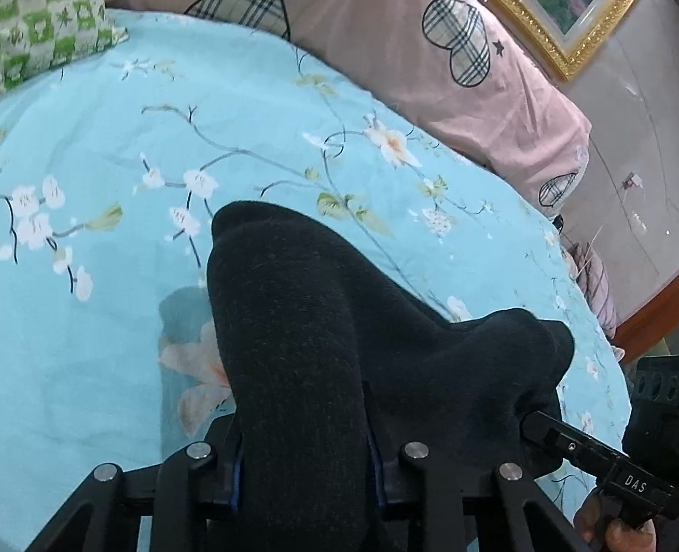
Q: Say the depth of point (x=257, y=87).
A: 13.8 inches
Q: black pants visible?
A: yep
Q: Say which is more distant from the camera: point (x=272, y=122) or point (x=428, y=140).
A: point (x=428, y=140)
Q: How far away does the blue floral bedspread at (x=55, y=322) sit from the point where this was shot?
A: 4.1 inches
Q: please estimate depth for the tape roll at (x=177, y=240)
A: I don't see the tape roll anywhere in the frame.
